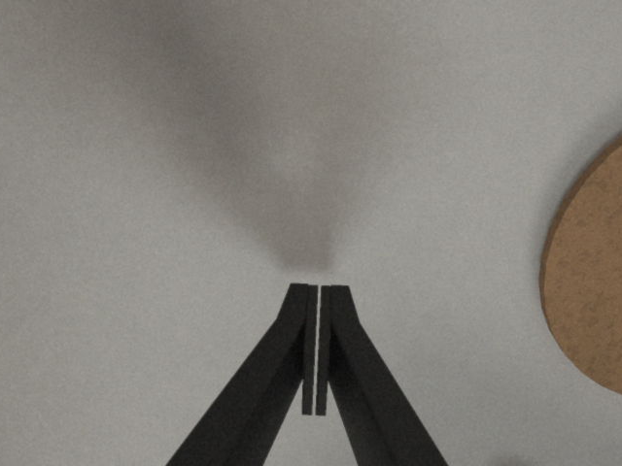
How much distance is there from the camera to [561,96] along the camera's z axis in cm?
13.5

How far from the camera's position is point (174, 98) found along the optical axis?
0.137 m

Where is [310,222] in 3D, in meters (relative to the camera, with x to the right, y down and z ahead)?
(0.000, -0.003, 0.149)

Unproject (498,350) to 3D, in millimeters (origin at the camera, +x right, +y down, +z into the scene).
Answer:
(59, 37, 164)

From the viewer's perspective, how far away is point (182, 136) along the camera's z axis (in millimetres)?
141

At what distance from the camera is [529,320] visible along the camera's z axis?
160 millimetres

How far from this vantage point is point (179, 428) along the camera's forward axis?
0.583 ft

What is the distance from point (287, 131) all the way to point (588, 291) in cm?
9.9

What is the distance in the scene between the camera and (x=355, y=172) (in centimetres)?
14.4

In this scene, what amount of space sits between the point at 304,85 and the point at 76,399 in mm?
126

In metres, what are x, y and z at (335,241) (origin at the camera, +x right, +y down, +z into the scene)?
(0.007, 0.002, 0.151)

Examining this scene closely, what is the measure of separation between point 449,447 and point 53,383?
0.134m

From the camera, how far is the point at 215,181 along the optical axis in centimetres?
14.5

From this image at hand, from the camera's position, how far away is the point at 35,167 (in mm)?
145

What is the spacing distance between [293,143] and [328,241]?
30mm

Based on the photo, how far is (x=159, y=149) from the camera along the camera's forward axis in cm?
14.2
